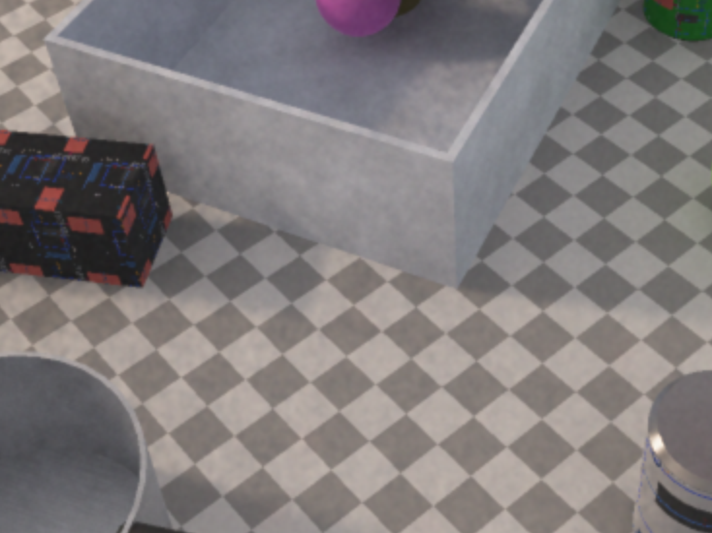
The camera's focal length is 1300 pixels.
Which is closer: the surface at (255, 8), the pot located at (28, 522)?
That's the pot located at (28, 522).
If I'm looking through this camera, how far away is the surface at (344, 49)?
The camera is 1019 millimeters from the surface at (344, 49).
the surface at (45, 532) or the surface at (245, 190) nearer to camera
The surface at (45, 532) is nearer.
Give the range difference of the surface at (20, 111) relative to the surface at (158, 454).
209 millimeters farther.
what is distance between the surface at (20, 111) and the surface at (344, 49)
My estimate is 255 millimeters.
